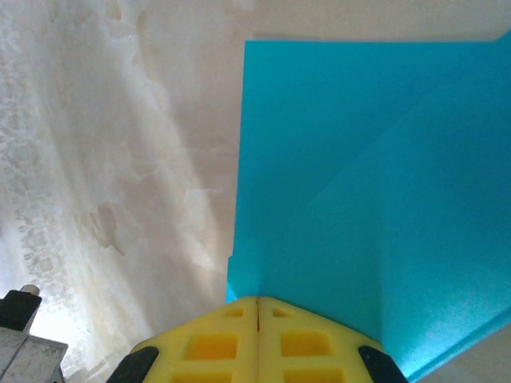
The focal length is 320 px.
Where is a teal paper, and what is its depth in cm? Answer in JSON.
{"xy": [373, 205], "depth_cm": 6.5}
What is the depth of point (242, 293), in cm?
9.7
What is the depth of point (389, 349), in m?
0.068
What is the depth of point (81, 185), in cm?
18.9
